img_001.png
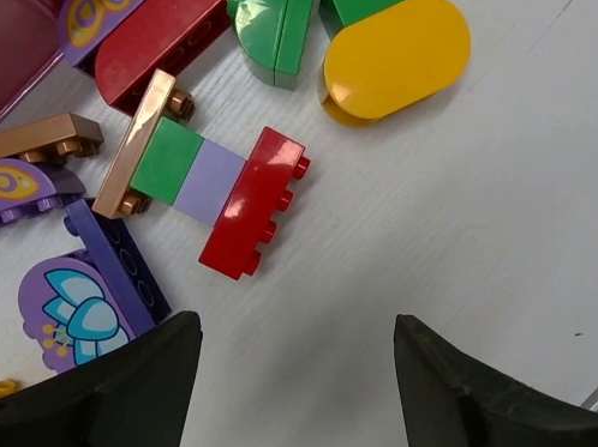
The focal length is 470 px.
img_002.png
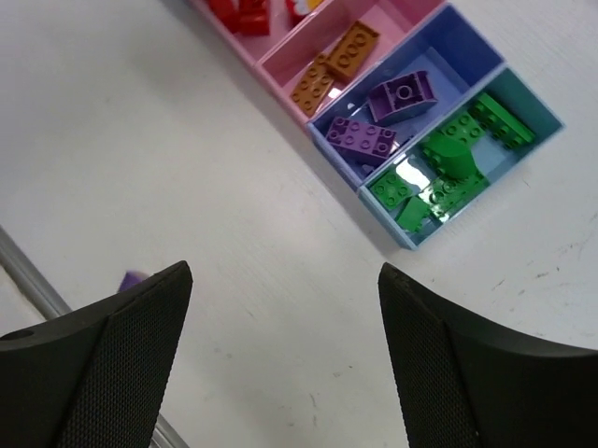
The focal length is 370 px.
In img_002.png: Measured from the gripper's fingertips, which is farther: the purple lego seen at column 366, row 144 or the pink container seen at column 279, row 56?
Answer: The pink container
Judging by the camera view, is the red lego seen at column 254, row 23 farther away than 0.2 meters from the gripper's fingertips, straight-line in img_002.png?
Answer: Yes
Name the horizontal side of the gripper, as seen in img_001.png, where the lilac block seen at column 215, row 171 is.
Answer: Left
